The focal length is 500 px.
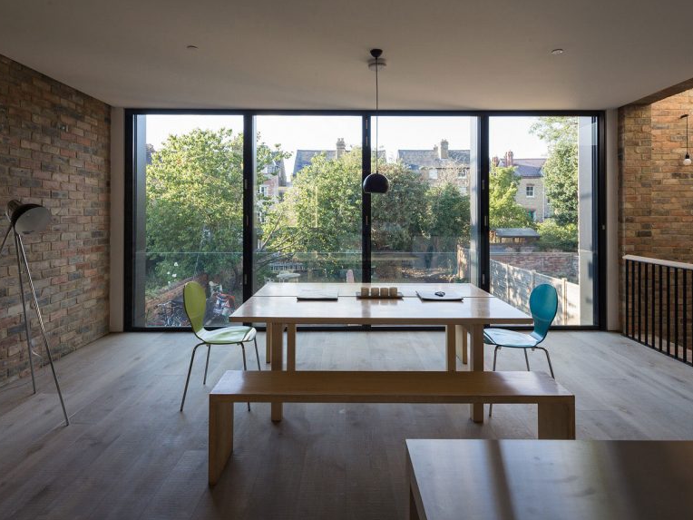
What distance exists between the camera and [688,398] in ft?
11.7

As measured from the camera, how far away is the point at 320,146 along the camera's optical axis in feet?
19.0

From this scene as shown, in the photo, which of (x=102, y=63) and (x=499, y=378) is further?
(x=102, y=63)

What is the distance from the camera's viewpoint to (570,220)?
5807 millimetres

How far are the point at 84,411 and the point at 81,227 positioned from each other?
2.39 meters

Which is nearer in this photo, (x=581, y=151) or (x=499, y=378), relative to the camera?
(x=499, y=378)

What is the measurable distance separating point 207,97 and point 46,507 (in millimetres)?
3990

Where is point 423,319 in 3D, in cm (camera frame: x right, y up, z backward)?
(45, -35, -293)

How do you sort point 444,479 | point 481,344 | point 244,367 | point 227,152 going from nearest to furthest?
point 444,479 < point 481,344 < point 244,367 < point 227,152

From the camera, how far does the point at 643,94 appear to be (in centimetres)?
490

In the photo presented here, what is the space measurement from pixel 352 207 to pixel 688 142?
3965mm

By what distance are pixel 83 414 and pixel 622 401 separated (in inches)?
147

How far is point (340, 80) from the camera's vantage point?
4.48 m

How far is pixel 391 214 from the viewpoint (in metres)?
5.82

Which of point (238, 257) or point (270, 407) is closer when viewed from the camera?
point (270, 407)

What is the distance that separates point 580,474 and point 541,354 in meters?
4.06

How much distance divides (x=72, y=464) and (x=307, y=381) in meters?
1.30

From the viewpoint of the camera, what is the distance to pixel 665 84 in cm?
454

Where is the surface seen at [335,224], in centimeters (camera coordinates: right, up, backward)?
(-13, 41, -581)

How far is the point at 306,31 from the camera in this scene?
339cm

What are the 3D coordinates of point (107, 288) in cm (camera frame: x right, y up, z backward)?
(-271, -32, -572)

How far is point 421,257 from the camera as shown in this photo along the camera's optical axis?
19.2 feet

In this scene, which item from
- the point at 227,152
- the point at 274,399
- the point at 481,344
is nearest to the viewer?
the point at 274,399
